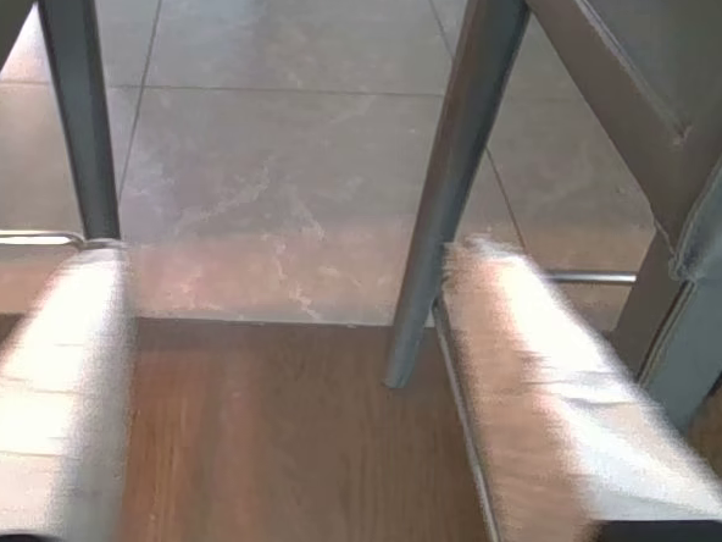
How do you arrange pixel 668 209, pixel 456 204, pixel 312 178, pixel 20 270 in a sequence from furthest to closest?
pixel 312 178 > pixel 20 270 > pixel 456 204 > pixel 668 209

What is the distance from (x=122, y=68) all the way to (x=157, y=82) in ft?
0.283

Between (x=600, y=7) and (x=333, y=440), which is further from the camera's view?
(x=333, y=440)

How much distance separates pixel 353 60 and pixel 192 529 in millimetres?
1045

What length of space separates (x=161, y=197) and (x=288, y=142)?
257 millimetres

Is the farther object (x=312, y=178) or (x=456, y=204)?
(x=312, y=178)

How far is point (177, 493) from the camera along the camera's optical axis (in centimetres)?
82.2

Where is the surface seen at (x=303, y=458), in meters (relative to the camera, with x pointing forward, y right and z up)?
(0.880, -0.066, -0.209)

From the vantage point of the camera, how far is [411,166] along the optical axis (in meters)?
1.338

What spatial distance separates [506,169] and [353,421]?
597 mm

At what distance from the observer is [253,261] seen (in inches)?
43.63

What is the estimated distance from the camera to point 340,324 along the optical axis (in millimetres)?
1041

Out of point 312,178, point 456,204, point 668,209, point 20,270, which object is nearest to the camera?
point 668,209

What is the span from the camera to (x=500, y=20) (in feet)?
2.190

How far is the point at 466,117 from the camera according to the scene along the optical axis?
0.728m

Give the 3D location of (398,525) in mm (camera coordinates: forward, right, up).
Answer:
(838, 36, -267)

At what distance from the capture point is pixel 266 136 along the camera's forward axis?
1.349m

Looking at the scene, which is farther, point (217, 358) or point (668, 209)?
point (217, 358)

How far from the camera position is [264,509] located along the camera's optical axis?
82.5 cm

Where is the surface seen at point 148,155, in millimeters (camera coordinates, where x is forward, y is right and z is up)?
(1265, -348, 189)

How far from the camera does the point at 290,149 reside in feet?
4.368

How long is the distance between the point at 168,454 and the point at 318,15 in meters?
1.138

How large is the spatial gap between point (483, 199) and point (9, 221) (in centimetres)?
72.4
